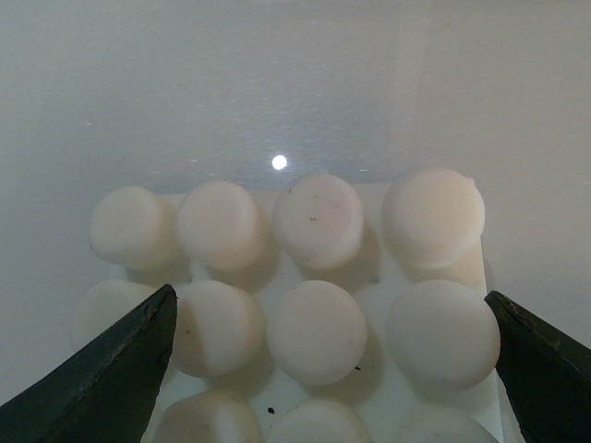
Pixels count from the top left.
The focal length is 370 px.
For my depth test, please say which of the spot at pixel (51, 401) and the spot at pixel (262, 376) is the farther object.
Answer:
the spot at pixel (262, 376)
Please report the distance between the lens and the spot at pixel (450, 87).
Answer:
roughly 14.1 centimetres
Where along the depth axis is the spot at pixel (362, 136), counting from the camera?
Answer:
roughly 14.3 centimetres
